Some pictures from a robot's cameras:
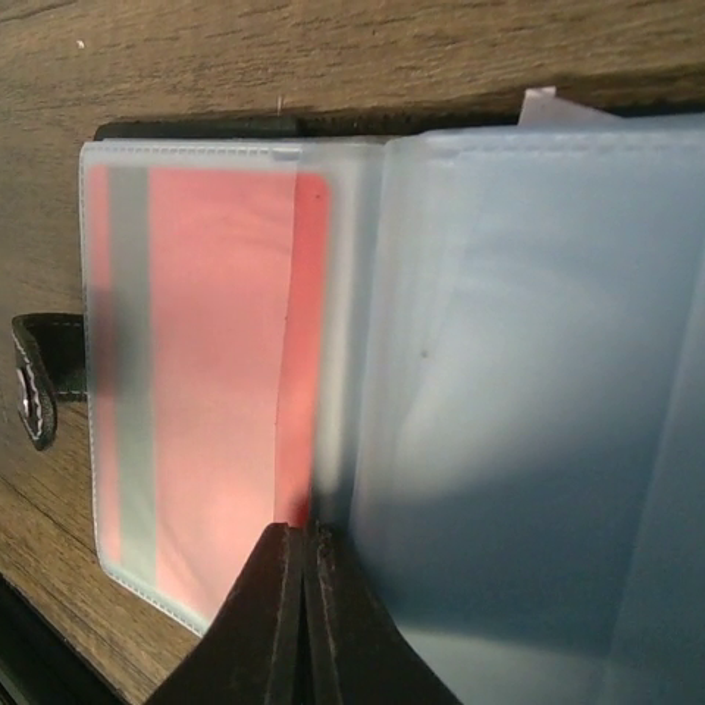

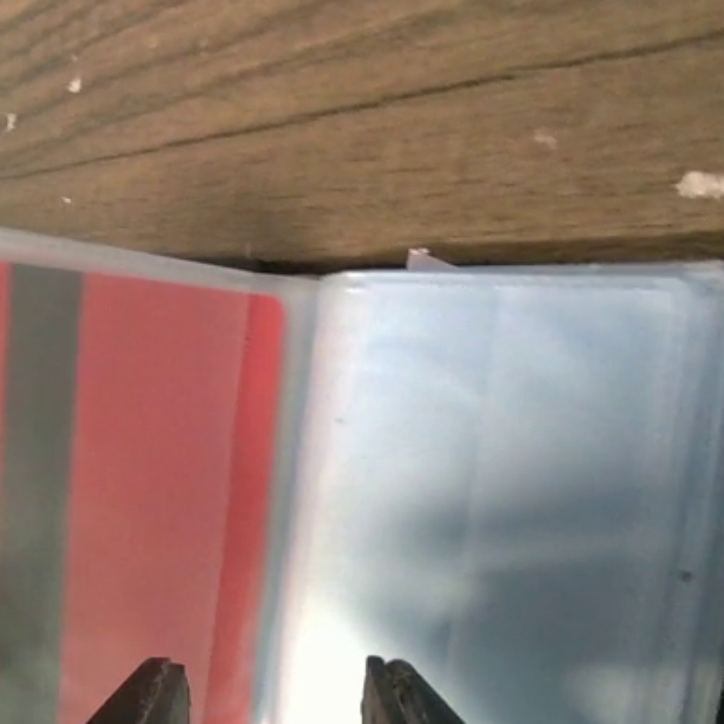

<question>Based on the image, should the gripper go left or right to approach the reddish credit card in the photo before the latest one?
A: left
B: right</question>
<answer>A</answer>
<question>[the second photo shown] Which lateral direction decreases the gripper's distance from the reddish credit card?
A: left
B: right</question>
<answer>A</answer>
